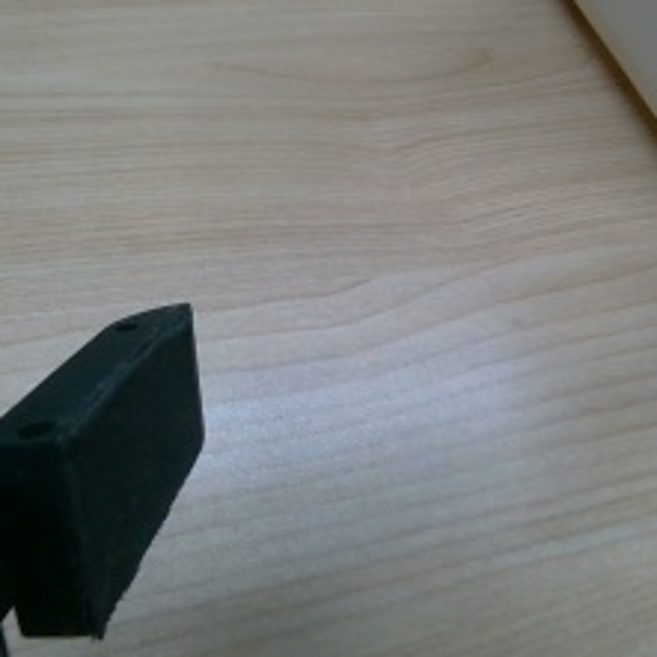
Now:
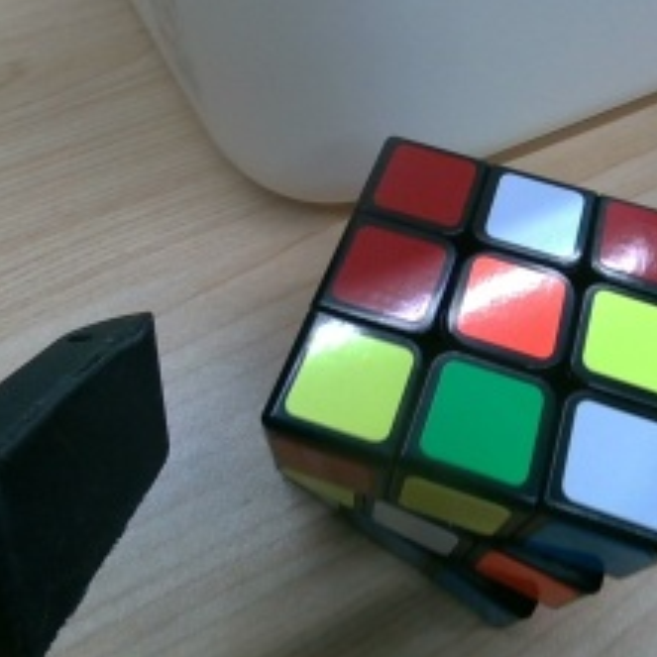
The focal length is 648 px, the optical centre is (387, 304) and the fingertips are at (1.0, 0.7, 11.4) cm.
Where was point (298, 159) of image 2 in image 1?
out of view
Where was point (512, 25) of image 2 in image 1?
out of view
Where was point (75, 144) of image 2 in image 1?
[541, 124]
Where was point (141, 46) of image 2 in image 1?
[582, 57]
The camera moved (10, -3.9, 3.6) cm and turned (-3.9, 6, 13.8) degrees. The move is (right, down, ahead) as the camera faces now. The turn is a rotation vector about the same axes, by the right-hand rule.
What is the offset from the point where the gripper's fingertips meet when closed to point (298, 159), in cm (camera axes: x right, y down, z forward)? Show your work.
Same point in image 1: out of view, so can't triangulate
Depth by eye: about 14.5 cm
Right of the camera = (x - centre x) * depth / focal length = (298 - 387) * 14.5 / 648 = -2.0 cm
Down from the camera = (y - centre y) * depth / focal length = (159 - 304) * 14.5 / 648 = -3.2 cm
Offset = (right, down, depth) - fingertips = (-2.0, -3.2, 14.5) - (1.0, 0.7, 11.4) = (-3.0, -3.9, 3.1) cm
Is that point where the fingertips would close? no
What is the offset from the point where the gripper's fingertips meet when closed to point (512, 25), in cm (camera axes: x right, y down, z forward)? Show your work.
Same point in image 1: out of view, so can't triangulate
Depth by eye: about 13.4 cm
Right of the camera = (x - centre x) * depth / focal length = (512 - 387) * 13.4 / 648 = 2.6 cm
Down from the camera = (y - centre y) * depth / focal length = (25 - 304) * 13.4 / 648 = -5.8 cm
Offset = (right, down, depth) - fingertips = (2.6, -5.8, 13.4) - (1.0, 0.7, 11.4) = (1.6, -6.5, 2.0) cm
Is that point where the fingertips would close? no
